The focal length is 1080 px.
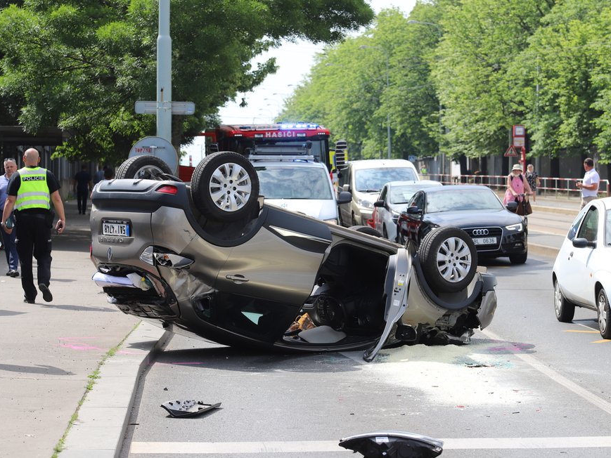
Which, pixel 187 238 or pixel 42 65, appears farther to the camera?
pixel 42 65

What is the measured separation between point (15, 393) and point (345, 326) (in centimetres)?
391

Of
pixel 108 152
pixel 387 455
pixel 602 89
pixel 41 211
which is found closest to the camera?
pixel 387 455

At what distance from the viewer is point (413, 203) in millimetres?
20546

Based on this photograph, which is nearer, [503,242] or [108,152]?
[503,242]

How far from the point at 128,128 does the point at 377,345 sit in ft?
61.4

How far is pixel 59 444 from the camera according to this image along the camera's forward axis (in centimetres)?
575

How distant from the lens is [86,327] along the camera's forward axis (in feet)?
35.8

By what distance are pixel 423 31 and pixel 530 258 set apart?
58.1 meters

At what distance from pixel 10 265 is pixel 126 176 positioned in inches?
310

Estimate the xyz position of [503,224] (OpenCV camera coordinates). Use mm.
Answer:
(3520, -81, 19175)

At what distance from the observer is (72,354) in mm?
9016

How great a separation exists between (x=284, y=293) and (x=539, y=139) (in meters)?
48.7

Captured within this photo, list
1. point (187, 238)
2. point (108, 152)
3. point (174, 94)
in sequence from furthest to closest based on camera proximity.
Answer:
point (108, 152)
point (174, 94)
point (187, 238)

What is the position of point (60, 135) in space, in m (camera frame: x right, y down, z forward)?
(-6.32, -2.41, 27.97)

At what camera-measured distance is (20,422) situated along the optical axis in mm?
6236

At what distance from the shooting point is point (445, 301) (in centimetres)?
990

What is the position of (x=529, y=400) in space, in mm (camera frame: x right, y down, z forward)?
(1555, 1191, 7484)

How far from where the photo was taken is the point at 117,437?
6083 mm

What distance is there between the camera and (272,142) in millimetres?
26883

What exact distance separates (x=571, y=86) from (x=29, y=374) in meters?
46.9

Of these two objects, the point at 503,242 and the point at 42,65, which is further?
the point at 42,65

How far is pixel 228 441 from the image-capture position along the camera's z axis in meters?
6.34
